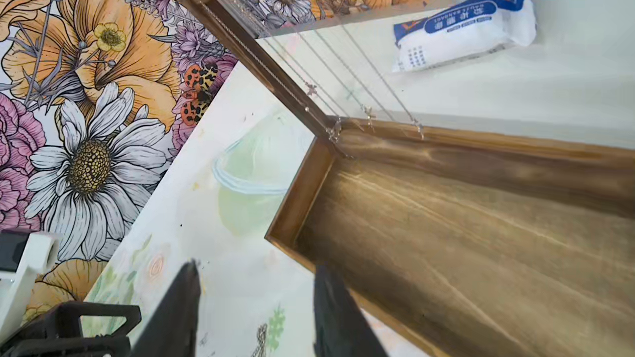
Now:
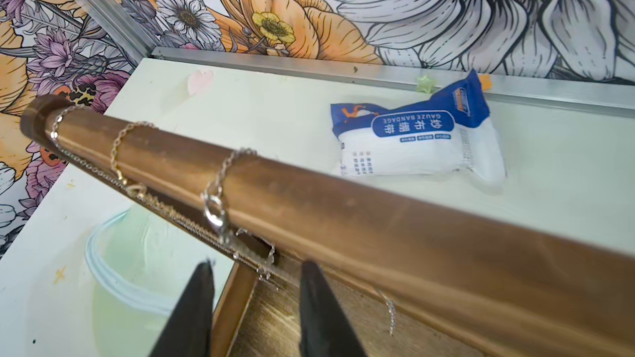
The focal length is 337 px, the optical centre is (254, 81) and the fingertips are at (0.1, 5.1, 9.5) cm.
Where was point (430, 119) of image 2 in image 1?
[473, 9]
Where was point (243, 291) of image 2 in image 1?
[322, 162]
